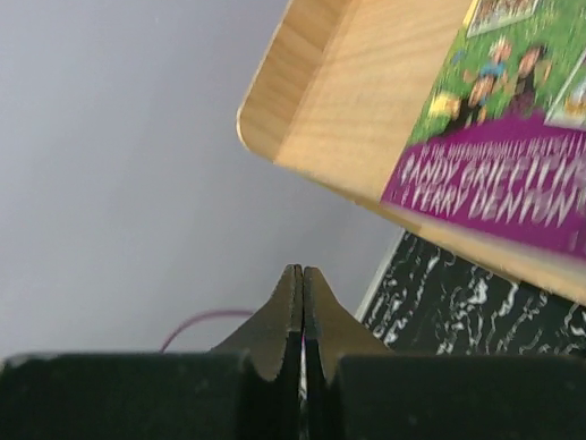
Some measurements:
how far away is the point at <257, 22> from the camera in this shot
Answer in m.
0.773 m

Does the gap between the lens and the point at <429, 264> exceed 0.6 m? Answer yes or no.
yes

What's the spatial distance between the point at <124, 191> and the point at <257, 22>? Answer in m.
0.375 m

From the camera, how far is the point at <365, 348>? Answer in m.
0.079 m

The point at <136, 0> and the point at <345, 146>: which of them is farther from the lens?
the point at <136, 0>

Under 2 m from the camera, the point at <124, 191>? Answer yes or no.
yes

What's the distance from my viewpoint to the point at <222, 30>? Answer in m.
0.757 m

